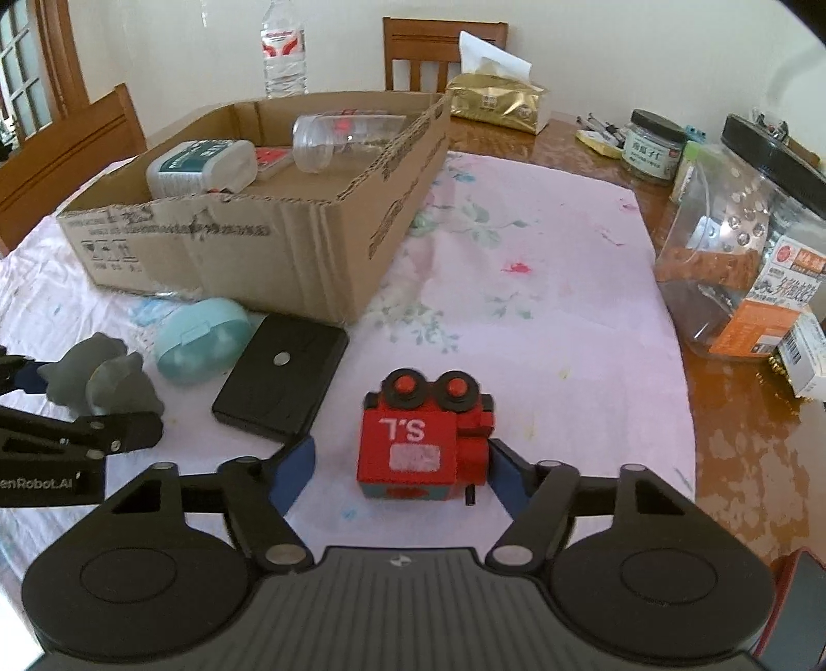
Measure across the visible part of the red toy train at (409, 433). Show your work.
Actual size ≈ 4.6 cm
Opposite edges: (362, 430), (487, 439)
Size in the image = √((487 - 362)² + (439 - 430)²) = 125 px
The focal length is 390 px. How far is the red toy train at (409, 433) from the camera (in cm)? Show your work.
Distance from the camera = focal length × actual size / size in the image = 390 × 4.6 / 125 = 14.4 cm
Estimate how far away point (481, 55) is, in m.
0.375
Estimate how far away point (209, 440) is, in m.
0.166
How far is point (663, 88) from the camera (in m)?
0.793
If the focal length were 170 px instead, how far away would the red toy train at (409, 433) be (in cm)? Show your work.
Distance from the camera = focal length × actual size / size in the image = 170 × 4.6 / 125 = 6.3 cm
